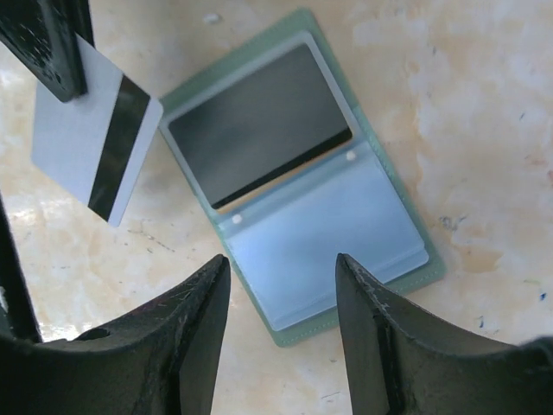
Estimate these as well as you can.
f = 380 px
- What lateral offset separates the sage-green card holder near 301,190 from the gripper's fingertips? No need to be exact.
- 9 mm right
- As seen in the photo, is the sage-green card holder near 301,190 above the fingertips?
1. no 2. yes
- 2
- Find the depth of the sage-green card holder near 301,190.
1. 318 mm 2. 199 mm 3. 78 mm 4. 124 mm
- 2
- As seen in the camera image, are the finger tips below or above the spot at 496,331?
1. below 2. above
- 2
